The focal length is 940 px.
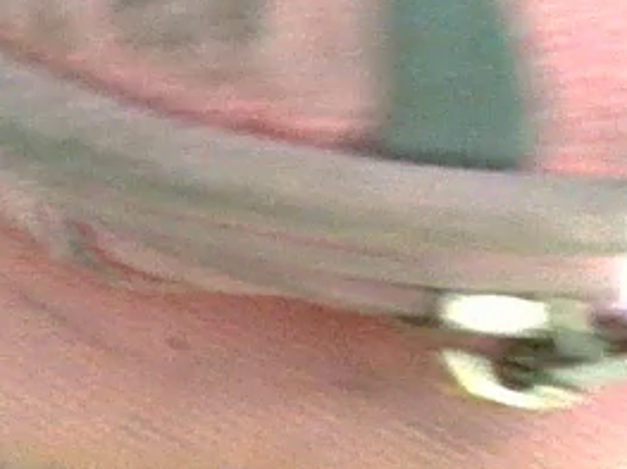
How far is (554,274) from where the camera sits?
0.271ft

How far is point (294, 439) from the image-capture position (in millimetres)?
82

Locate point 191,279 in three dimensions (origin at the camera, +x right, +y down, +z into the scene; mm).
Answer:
(-11, 4, 85)

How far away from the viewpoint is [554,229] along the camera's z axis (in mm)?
81

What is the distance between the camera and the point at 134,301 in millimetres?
86

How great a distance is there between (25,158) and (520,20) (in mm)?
49

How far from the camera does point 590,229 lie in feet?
0.27

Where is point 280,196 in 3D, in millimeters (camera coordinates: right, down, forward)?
(-3, -3, 81)

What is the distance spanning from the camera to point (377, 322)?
87mm

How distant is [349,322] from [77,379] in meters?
0.03

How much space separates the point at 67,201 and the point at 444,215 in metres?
0.03

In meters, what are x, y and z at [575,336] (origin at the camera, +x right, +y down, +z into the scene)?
(0.023, 0.009, 0.084)

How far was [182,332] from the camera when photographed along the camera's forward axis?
85 mm

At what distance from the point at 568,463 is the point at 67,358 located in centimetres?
4.5

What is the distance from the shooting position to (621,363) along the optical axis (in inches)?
3.30

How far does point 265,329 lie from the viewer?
0.281 ft

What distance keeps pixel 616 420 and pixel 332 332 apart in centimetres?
2.6
